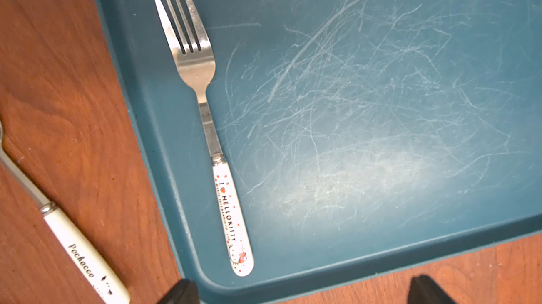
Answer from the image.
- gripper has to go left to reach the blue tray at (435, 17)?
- no
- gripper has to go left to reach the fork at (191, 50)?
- yes
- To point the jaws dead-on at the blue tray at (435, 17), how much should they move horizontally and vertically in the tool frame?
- 8.5 cm to the right and 6.3 cm up
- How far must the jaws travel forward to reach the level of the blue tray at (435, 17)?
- 13.4 cm
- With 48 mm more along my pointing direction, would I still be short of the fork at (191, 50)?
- yes
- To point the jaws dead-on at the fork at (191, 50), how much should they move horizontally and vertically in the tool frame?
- 6.9 cm to the left and 4.9 cm up
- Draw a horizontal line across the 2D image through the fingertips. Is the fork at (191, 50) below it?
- no
